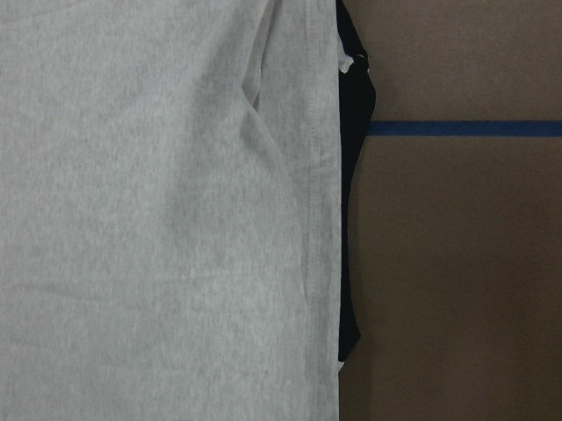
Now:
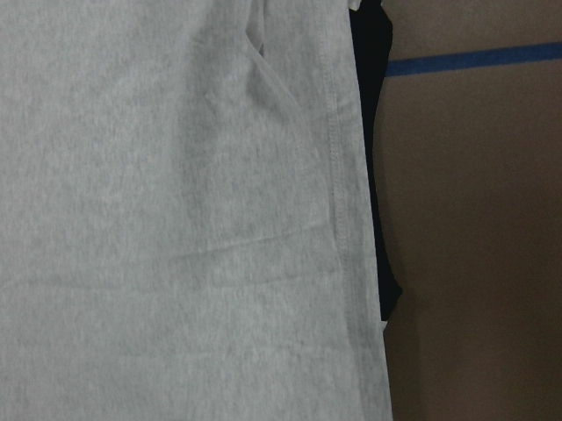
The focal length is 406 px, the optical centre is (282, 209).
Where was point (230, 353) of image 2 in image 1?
[201, 373]
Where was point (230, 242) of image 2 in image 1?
[211, 272]
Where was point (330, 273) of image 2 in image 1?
[297, 313]
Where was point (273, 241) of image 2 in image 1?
[249, 276]
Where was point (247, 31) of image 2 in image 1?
[243, 84]
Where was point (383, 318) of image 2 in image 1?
[340, 359]
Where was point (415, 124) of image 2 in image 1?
[389, 182]
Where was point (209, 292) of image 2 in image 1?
[187, 316]
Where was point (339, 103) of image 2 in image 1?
[322, 157]
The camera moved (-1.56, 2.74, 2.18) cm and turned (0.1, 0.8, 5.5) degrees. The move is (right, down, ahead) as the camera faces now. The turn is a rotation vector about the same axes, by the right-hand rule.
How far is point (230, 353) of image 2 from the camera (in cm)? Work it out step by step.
Match in image 1: (201, 373)
Lens distortion: small
Without the rotation = (201, 373) rotated by (-0.1, -0.8, -5.5) degrees = (211, 382)
Shift in y = 382 - 353 = 29 px
Pixels from centre = 382 - 209 = 173 px
Depth = (focal length * move down - pixels from centre * move ahead) / shift = (406 * 2.74 - 173 * 2.18) / 29 = (1112.44 - 377.14) / 29 = 735.3 / 29 = 25.4 cm
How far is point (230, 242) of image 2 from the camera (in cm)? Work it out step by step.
Match in image 1: (211, 272)
Lens distortion: small
Without the rotation = (211, 272) rotated by (-0.1, -0.8, -5.5) degrees = (212, 280)
Shift in y = 280 - 242 = 38 px
Pixels from centre = 280 - 209 = 71 px
Depth = (focal length * move down - pixels from centre * move ahead) / shift = (406 * 2.74 - 71 * 2.18) / 38 = (1112.44 - 154.78) / 38 = 957.66 / 38 = 25.2 cm
